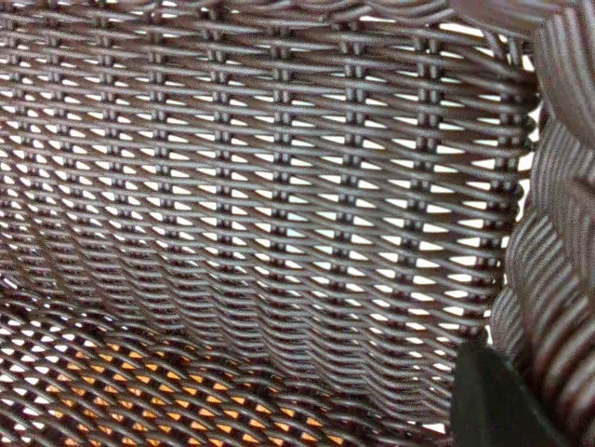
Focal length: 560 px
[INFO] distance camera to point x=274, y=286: 20.6cm
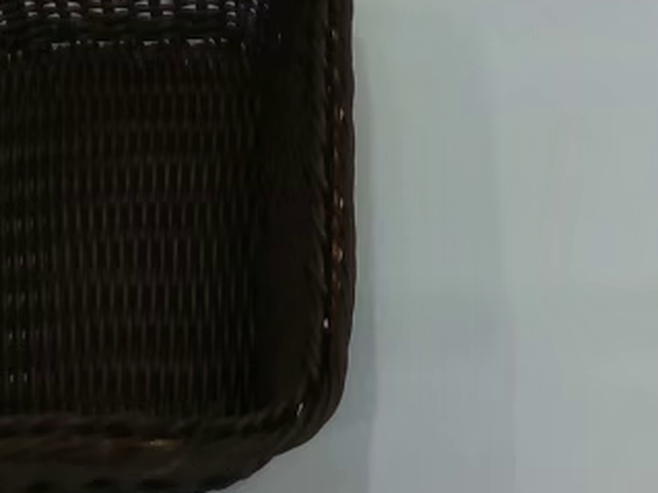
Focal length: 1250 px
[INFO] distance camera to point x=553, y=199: 57.0cm
